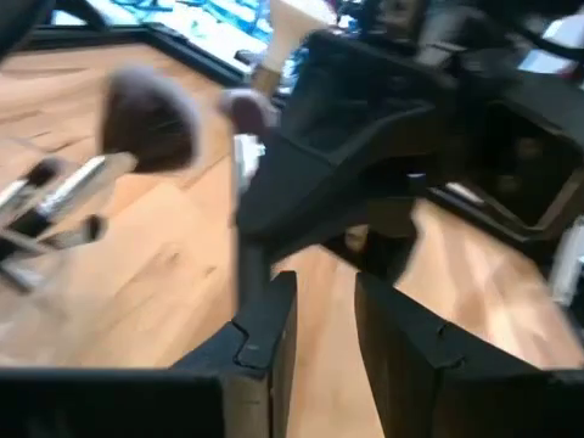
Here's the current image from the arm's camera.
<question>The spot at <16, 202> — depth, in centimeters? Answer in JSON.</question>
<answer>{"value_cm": 15.1}</answer>
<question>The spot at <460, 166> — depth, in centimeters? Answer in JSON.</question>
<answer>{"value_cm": 16.7}</answer>
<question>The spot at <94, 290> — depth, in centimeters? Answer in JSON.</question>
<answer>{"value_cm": 23.9}</answer>
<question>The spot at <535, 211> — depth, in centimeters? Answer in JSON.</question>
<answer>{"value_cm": 14.7}</answer>
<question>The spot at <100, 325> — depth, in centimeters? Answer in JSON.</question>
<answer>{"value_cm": 22.2}</answer>
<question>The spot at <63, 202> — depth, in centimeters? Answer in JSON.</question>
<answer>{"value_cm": 17.3}</answer>
